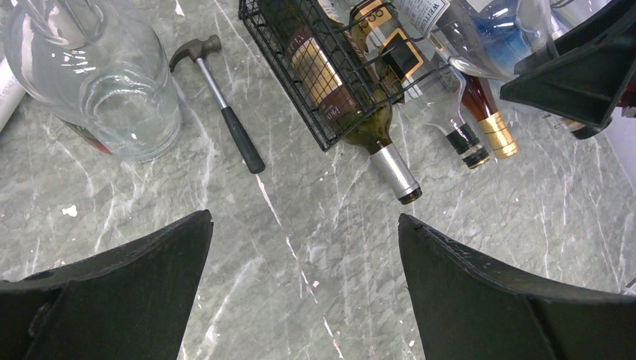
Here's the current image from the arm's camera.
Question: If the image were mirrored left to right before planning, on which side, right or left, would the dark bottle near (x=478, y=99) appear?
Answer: Left

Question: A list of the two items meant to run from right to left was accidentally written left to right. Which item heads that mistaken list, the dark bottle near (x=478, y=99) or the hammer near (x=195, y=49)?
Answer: The hammer

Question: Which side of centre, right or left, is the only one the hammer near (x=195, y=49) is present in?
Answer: Left

